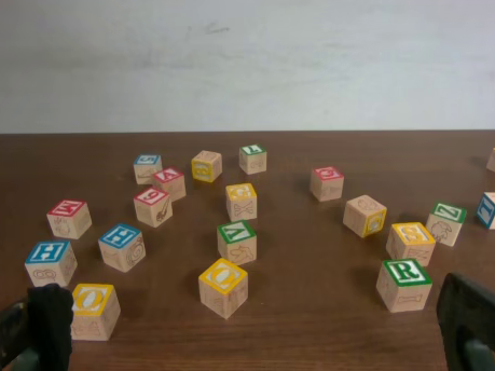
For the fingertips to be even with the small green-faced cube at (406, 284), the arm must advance 145 millimetres.
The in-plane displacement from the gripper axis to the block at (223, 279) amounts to 17 millimetres left and 130 millimetres down.
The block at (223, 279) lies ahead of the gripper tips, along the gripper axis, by 151 millimetres.
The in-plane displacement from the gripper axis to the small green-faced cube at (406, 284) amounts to 131 millimetres right and 129 millimetres down.
